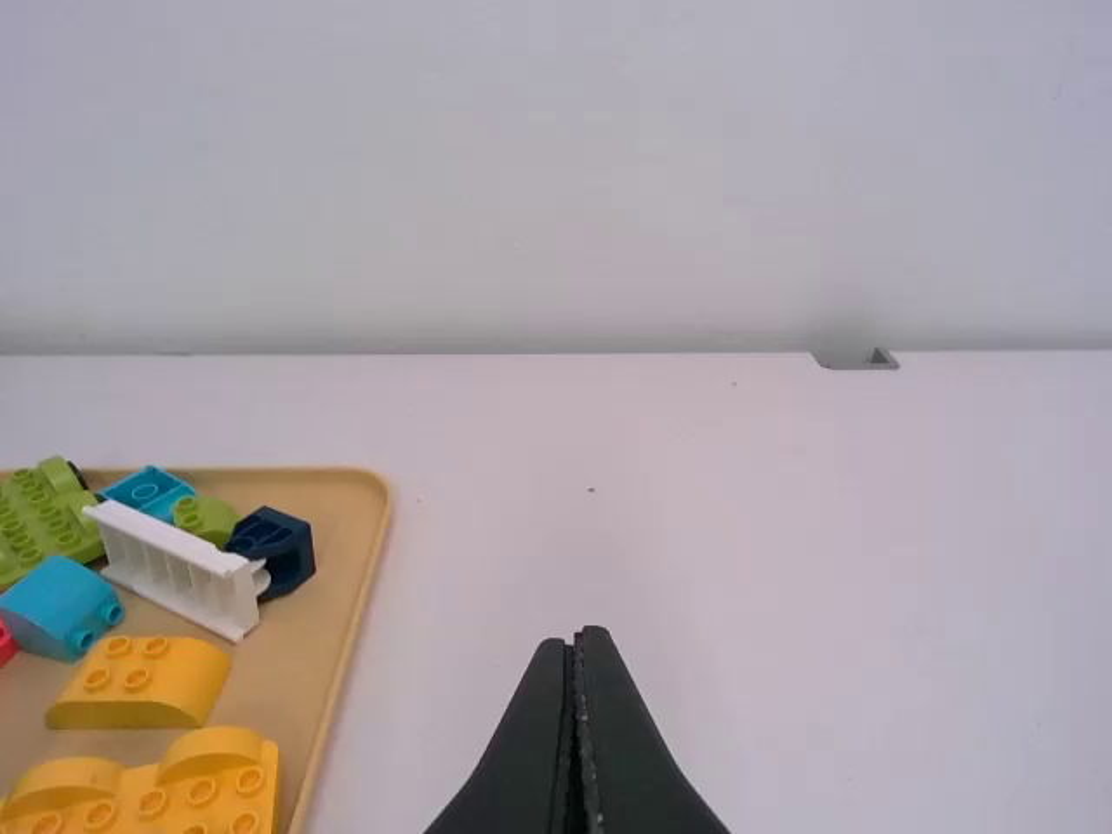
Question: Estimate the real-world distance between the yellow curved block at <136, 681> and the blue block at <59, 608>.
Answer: 6 cm

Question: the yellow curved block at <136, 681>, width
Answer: 4 cm

